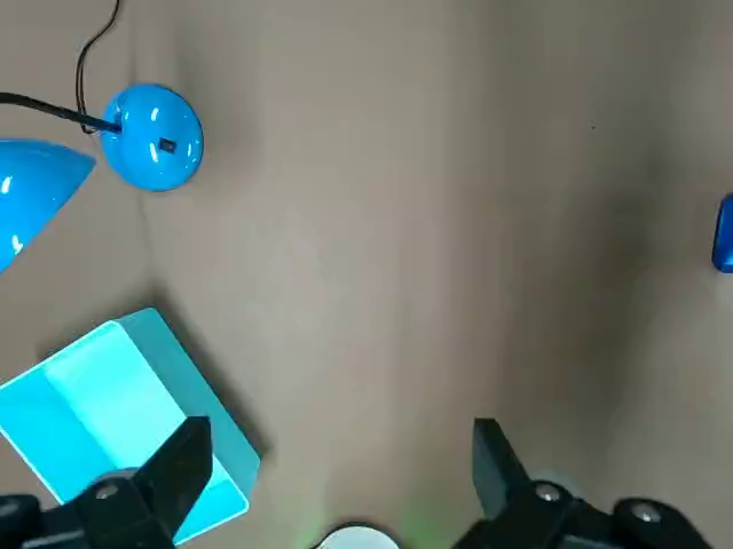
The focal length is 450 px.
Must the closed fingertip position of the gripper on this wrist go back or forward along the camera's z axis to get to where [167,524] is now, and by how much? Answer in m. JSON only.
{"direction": "back", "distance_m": 0.045}

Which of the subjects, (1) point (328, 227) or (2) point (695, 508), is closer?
(1) point (328, 227)

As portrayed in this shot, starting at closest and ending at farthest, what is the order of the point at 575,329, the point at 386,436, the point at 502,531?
the point at 502,531 < the point at 575,329 < the point at 386,436

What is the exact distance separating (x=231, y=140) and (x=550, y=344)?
0.542m

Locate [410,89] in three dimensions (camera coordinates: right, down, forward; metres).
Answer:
(0.056, -0.254, 0.587)

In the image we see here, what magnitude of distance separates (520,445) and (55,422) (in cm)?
72.4

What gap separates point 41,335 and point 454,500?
704mm

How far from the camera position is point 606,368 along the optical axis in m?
0.658

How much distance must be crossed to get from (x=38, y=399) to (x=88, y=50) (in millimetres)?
517

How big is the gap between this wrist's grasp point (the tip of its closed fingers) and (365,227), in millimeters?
489

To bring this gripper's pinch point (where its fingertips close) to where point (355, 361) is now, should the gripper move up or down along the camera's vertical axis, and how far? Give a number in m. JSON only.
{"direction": "down", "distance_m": 0.072}

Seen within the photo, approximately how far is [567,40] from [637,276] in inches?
13.13

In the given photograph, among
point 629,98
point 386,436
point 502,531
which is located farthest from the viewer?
point 386,436

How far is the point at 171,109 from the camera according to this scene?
1.937ft

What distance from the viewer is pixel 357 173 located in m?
0.613

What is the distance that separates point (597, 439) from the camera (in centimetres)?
68.4

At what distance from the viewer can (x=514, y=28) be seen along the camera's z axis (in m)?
0.565

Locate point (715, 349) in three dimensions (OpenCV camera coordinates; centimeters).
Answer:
(50.8, 10.1, 64.4)

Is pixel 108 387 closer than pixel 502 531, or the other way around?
pixel 502 531

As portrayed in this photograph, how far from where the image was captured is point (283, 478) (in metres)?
0.723

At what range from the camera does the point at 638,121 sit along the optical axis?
583 millimetres

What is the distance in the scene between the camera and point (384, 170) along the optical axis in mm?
611

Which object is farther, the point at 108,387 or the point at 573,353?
the point at 108,387

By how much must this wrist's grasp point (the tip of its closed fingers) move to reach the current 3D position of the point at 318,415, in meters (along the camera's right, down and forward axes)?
(-0.069, 0.161, 0.540)

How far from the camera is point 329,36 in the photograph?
0.577 meters

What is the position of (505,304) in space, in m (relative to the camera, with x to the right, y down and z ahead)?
(0.199, 0.035, 0.644)

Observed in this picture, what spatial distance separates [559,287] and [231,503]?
22.82 inches
